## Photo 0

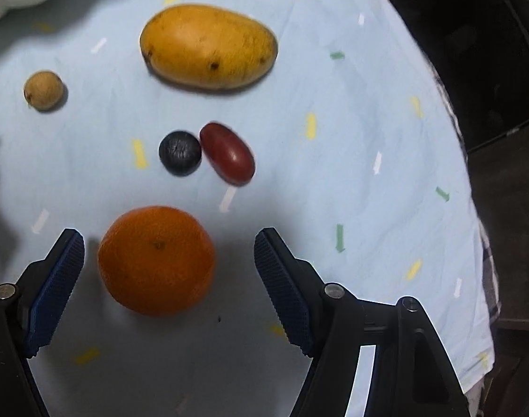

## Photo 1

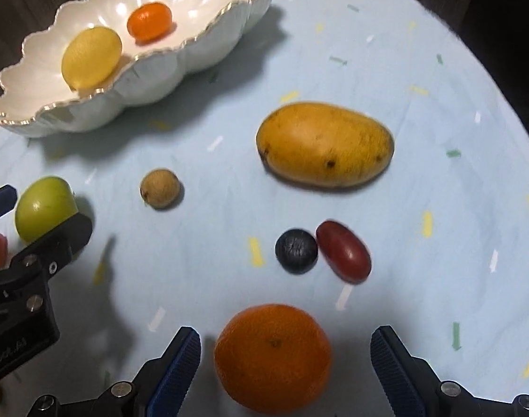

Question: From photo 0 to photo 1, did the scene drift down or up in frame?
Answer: down

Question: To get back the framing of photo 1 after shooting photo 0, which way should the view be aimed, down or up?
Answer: up

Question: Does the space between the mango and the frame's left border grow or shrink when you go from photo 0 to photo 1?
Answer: grow

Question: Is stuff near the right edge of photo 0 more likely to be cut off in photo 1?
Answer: yes

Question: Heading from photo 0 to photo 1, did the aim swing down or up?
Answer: up

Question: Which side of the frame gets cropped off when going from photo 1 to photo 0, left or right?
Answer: left

